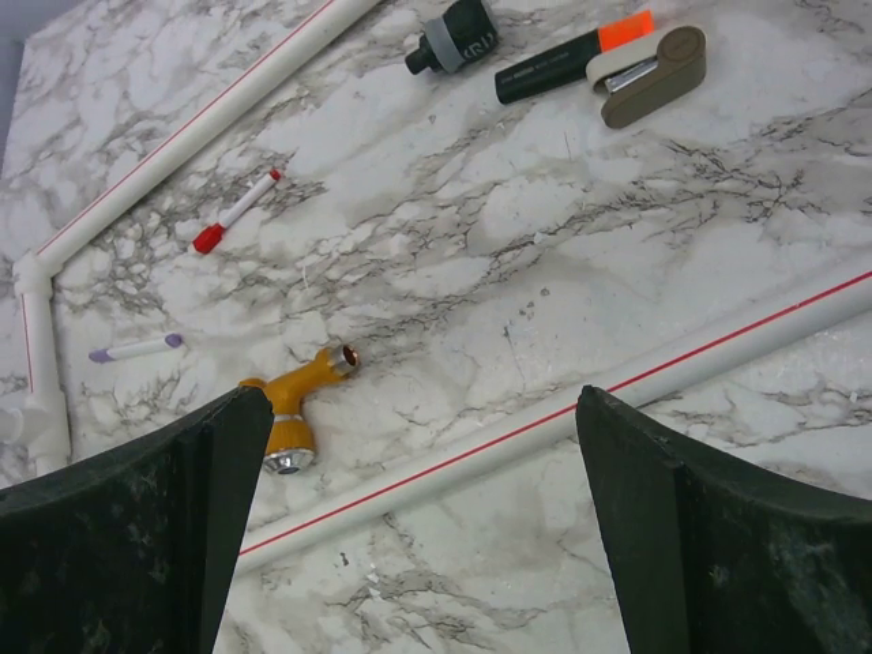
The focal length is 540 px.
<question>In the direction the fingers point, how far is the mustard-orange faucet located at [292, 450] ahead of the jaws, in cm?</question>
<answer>Approximately 9.5 cm.</answer>
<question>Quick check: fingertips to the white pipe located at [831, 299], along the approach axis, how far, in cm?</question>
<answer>Approximately 9.9 cm.</answer>
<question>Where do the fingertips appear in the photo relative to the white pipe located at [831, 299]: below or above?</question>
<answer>Below.</answer>
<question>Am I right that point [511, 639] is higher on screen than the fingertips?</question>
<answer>No.</answer>
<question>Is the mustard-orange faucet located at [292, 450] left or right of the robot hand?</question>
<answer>Left.</answer>
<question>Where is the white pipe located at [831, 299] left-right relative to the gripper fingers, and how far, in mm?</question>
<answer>201 mm right.</answer>
